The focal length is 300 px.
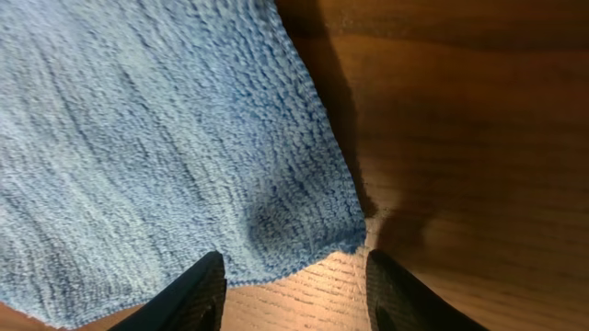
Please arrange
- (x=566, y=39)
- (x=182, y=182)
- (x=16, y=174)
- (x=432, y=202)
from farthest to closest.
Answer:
(x=16, y=174) → (x=182, y=182) → (x=432, y=202) → (x=566, y=39)

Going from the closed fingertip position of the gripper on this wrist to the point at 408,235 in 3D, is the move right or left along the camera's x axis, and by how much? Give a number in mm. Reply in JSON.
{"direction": "right", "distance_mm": 37}

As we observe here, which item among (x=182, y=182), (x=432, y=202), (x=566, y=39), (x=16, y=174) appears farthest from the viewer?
(x=16, y=174)

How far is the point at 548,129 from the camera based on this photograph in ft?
0.238

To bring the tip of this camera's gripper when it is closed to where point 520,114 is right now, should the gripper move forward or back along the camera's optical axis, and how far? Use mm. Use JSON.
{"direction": "back", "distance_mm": 21}

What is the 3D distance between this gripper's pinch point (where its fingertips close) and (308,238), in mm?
14

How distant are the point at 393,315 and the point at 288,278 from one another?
0.050 m

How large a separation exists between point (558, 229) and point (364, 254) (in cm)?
5.3

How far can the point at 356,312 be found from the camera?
109 millimetres

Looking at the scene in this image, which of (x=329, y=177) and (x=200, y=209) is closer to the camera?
(x=329, y=177)

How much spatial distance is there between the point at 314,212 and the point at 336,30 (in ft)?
0.185

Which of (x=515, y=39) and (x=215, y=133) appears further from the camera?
(x=215, y=133)

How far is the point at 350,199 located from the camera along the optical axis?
0.309 ft

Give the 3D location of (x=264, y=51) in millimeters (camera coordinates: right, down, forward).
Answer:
(-8, -33, 86)

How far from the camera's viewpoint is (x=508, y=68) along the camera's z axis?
0.072m

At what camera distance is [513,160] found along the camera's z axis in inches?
3.04

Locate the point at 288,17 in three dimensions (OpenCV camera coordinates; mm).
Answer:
(-1, -43, 88)

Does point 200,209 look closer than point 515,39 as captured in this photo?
No

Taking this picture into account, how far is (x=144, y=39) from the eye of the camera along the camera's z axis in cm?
10.2

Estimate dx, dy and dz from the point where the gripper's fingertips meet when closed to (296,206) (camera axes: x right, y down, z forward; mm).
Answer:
(2, -21, 6)

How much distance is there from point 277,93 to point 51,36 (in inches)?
3.99

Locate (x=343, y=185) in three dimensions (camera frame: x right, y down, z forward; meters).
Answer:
(0.016, 0.007, 0.093)

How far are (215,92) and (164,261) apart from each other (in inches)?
3.30

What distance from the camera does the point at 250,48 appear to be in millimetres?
87

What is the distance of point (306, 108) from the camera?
0.291 feet

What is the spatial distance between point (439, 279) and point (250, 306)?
77 mm

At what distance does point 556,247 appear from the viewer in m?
0.079
